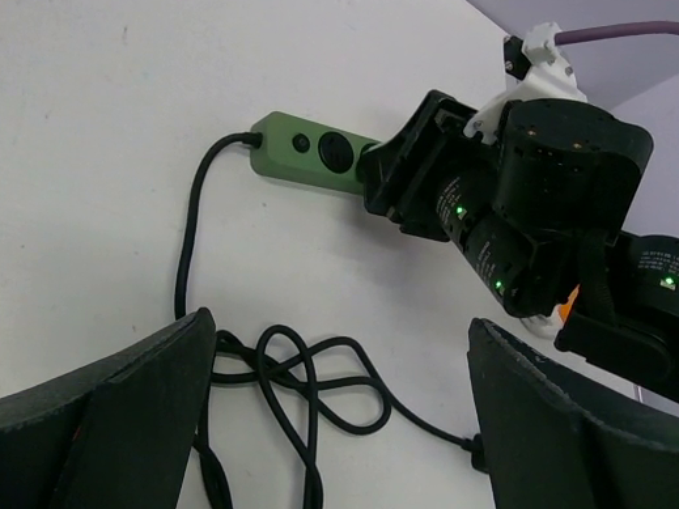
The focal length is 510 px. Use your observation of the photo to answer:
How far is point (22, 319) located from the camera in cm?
30.0

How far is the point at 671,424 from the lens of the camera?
73 millimetres

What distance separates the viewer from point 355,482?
0.399 meters

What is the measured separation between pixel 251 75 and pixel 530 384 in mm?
415

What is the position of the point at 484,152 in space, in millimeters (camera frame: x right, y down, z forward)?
(103, -72, 359)

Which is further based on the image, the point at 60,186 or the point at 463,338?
the point at 463,338

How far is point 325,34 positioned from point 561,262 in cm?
35.7

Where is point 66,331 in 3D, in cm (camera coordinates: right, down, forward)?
(-16.4, 4.7, 31.1)

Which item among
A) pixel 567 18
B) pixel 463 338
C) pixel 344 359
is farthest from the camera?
pixel 567 18

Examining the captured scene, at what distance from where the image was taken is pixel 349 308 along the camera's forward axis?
44.4cm

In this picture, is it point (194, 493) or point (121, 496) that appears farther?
point (194, 493)

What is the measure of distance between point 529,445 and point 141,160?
0.343m

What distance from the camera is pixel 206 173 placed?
39.8 cm

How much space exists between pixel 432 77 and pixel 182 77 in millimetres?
321

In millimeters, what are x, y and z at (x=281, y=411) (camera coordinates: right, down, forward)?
(-40, 110, 357)

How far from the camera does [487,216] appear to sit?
0.320 m

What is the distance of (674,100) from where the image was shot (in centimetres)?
84.0

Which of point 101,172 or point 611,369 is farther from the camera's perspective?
point 101,172

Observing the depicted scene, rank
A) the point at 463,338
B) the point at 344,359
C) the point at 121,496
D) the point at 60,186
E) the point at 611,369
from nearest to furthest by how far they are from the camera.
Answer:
the point at 121,496 → the point at 611,369 → the point at 60,186 → the point at 344,359 → the point at 463,338

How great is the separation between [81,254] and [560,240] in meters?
0.289

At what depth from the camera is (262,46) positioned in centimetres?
46.8

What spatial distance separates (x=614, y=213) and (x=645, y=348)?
0.070 meters

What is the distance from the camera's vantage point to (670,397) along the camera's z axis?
0.877ft
